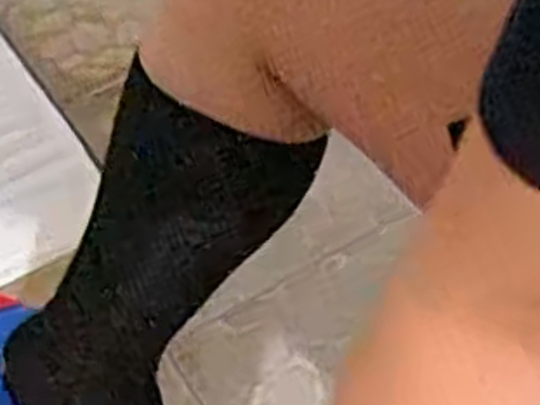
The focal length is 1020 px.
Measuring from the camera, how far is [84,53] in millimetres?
998

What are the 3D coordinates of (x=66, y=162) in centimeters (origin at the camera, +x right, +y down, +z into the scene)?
(-18.6, -3.6, 91.9)

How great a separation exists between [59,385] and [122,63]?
409 mm

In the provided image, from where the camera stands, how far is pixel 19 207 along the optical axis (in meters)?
0.89

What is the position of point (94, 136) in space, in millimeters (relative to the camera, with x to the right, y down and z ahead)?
(-164, -62, 940)

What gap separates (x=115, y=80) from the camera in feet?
3.20

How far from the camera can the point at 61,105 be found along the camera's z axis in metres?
0.96

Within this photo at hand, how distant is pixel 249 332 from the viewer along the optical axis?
805mm

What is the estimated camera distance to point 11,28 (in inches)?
40.69

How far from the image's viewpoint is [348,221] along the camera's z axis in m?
0.85

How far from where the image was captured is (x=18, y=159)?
3.023ft

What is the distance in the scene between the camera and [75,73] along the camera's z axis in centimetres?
98.4

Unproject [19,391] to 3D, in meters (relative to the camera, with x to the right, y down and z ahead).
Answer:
(-0.166, 0.126, 0.671)

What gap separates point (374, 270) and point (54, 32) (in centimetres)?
71.6

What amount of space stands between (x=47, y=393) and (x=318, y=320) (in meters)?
0.23
